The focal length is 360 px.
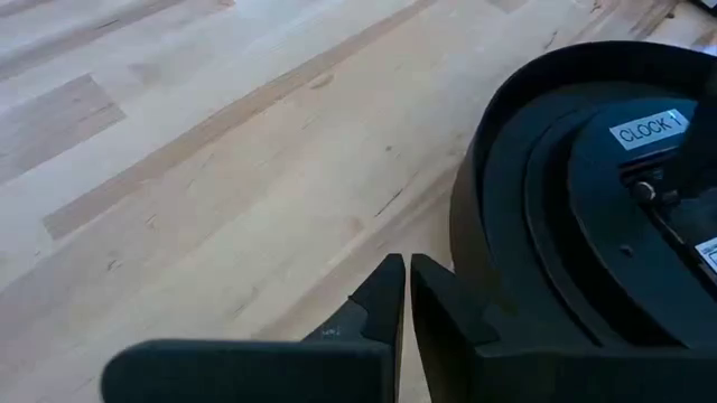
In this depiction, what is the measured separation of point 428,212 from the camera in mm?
182

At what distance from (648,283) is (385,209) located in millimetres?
108

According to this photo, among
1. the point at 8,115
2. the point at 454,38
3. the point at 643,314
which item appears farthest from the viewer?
the point at 454,38

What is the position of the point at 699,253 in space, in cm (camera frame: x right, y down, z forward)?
(12.6, 1.8, 13.3)

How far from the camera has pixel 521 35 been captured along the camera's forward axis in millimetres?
251

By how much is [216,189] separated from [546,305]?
15.4 cm

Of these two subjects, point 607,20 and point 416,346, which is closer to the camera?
point 416,346

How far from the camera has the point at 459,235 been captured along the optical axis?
154 millimetres

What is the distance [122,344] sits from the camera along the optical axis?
142 mm

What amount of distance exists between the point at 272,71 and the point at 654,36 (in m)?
0.272

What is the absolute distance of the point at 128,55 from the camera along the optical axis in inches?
8.45

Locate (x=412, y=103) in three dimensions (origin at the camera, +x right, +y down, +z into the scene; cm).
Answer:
(3.0, -6.0, 21.5)

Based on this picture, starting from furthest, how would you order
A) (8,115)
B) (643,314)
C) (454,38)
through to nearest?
(454,38) → (8,115) → (643,314)

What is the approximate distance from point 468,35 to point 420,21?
3.4 cm

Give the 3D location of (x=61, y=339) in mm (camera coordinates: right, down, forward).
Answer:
(-117, 53, 140)

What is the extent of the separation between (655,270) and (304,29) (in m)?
0.229

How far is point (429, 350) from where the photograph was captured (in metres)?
0.076

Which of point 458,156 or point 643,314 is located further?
point 458,156

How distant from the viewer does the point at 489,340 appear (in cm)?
5.6

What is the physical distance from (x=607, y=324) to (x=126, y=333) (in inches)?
7.30

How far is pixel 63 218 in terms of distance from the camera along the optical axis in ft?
0.535

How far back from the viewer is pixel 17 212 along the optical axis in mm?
162

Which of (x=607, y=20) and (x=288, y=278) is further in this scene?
(x=607, y=20)
